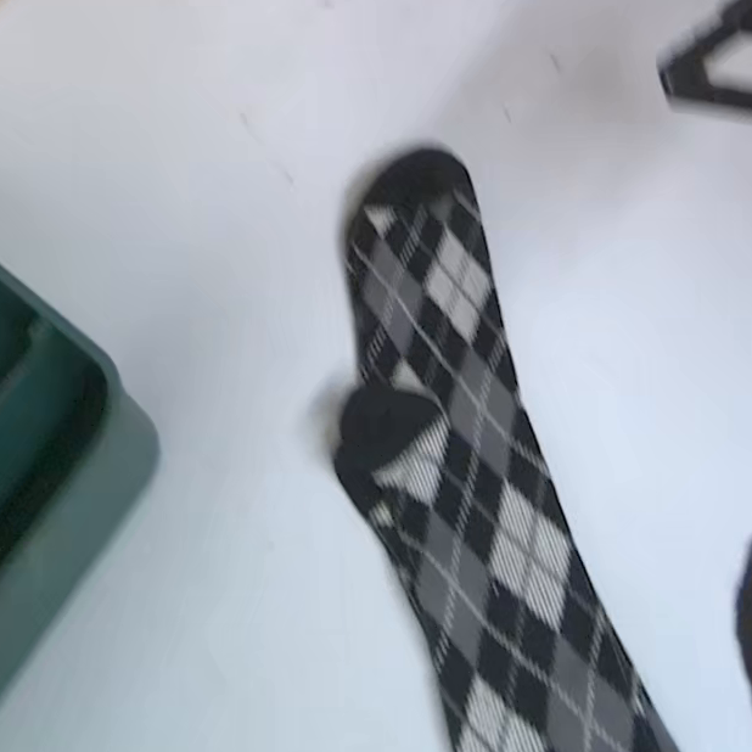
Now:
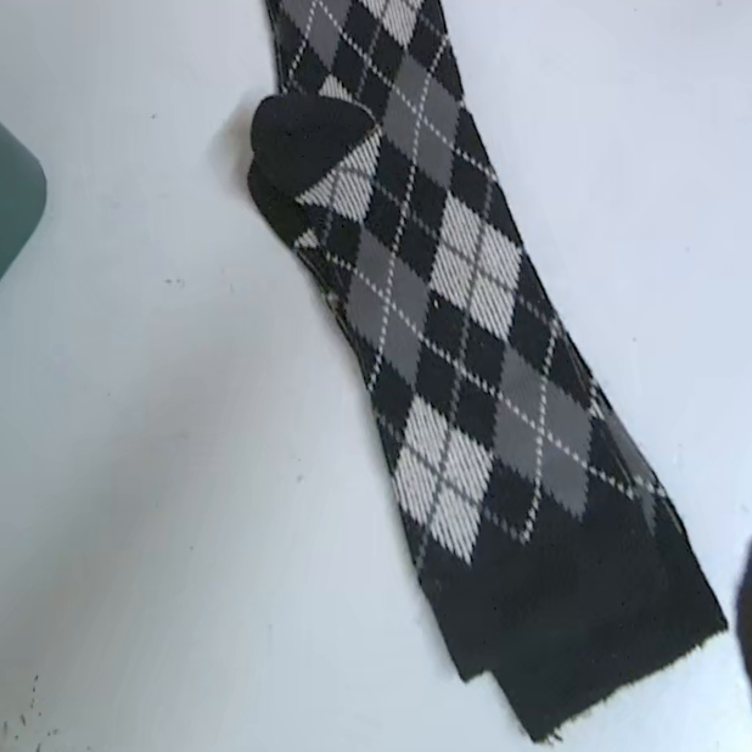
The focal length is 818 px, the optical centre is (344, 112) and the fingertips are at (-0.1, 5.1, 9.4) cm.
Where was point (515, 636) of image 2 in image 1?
out of view
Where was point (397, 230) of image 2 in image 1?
[461, 515]
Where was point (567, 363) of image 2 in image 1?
[612, 657]
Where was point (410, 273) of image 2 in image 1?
[473, 557]
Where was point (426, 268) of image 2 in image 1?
[487, 553]
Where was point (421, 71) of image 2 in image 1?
[482, 366]
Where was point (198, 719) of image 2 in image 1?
out of view
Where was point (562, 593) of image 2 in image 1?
out of view
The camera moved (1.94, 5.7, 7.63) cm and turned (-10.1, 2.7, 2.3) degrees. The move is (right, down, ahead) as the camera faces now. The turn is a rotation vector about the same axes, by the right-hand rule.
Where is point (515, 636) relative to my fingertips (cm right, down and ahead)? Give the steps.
In image 1: out of view, so can't triangulate
Depth by eye ≈ 26.0 cm
Right of the camera ≈ 5.4 cm
Down from the camera ≈ 15.6 cm
From the fingertips = (right, down, depth) - fingertips = (5.4, 15.6, 26.0) - (-0.1, 5.1, 9.4) = (5.5, 10.5, 16.6) cm
Between the fingers? no
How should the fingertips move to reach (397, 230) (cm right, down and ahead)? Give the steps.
In image 1: (461, 515)
Lens distortion: small, but non-square pixels can throw off triangulation
Depth by eye ≈ 31.1 cm
Right of the camera ≈ 2.0 cm
Down from the camera ≈ 4.2 cm
From the fingertips = (right, down, depth) - fingertips = (2.0, 4.2, 31.1) - (-0.1, 5.1, 9.4) = (2.1, -0.9, 21.7) cm
Between the fingers? no
